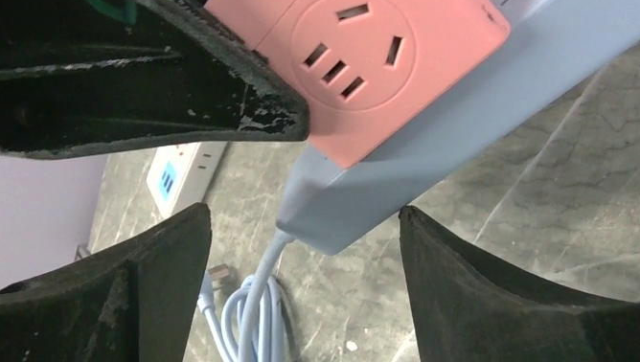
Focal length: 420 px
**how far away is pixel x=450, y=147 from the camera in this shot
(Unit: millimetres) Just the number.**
125

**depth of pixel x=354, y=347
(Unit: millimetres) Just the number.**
253

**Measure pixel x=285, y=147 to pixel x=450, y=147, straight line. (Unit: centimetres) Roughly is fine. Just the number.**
22

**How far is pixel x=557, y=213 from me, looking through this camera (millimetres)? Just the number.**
180

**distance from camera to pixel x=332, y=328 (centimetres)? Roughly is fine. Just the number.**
27

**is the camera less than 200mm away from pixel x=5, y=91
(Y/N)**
Y

